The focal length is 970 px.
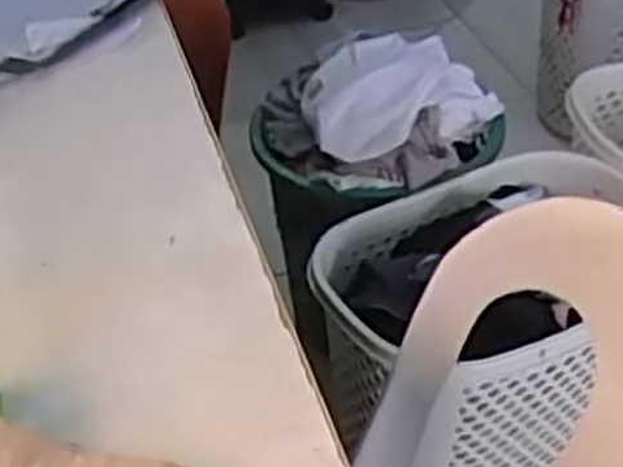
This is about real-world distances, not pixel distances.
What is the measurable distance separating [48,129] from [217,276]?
10.81 inches

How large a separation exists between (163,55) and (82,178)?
8.18 inches

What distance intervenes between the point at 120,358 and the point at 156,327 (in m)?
0.041

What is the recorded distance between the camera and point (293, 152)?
1.353 meters

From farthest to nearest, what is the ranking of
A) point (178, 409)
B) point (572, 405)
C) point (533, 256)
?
1. point (572, 405)
2. point (533, 256)
3. point (178, 409)

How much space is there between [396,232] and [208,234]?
20.36 inches

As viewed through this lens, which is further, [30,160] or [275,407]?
[30,160]

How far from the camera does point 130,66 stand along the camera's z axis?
1.006 m

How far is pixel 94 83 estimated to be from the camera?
98.5 cm

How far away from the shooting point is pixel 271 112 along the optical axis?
1369mm

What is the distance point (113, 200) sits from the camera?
83.6 centimetres

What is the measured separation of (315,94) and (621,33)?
711mm

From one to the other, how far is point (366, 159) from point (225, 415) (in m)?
0.701

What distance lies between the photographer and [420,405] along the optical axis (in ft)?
2.691

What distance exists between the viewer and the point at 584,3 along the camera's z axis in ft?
5.859

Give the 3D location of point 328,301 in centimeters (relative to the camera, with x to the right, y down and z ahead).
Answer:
(1.8, 7.6, 109.0)

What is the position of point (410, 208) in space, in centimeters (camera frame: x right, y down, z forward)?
(12.5, -3.0, 126.6)

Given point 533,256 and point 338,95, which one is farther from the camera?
point 338,95

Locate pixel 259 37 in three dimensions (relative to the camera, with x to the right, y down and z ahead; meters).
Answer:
(-0.122, -0.450, 2.279)

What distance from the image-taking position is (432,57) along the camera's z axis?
135.2 cm

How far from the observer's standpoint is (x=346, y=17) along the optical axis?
2527 millimetres

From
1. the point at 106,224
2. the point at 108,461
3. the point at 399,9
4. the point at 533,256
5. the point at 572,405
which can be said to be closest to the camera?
the point at 108,461

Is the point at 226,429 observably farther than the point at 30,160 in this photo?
No
